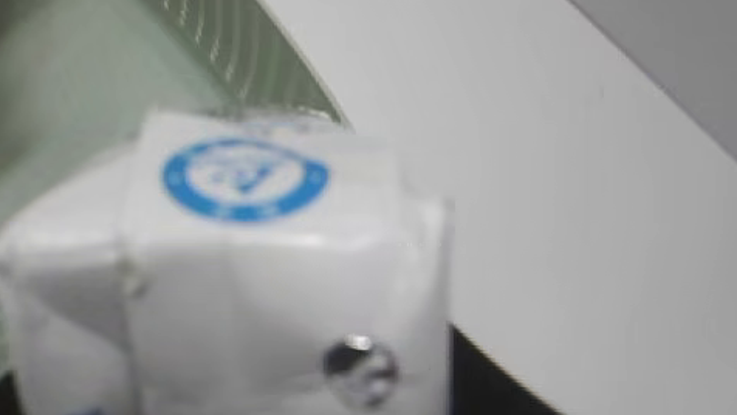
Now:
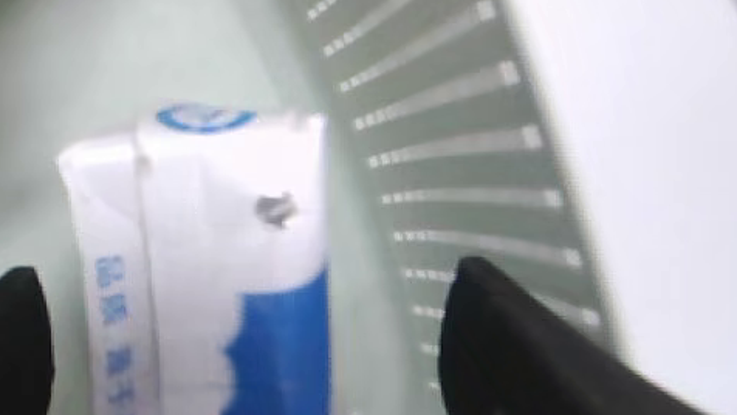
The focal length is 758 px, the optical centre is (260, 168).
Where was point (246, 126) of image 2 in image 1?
moved
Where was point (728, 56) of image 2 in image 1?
[509, 1]
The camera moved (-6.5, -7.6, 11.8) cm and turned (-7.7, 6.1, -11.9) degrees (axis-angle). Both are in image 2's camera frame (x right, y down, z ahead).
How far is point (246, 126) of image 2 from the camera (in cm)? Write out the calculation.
Same point in image 1: it moved, so can't triangulate
Depth ≈ 11.6 cm
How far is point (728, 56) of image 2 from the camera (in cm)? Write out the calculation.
Same point in image 1: (509, 1)
Lens distortion: small
Without the rotation = (509, 1) rotated by (7.7, -6.1, 11.9) degrees = (469, -54)
Parallax in x = 469 − 728 = -259 px
Pixels from centre = 469 − 260 = 209 px
Depth = (focal length × move right − pixels from centre × move ahead) ÷ parallax = (758 × (-6.5) − 209 × 11.8) ÷ (-259) = (-4927 − 2466.2) ÷ (-259) = -7393.2 ÷ (-259) = 28.5 cm
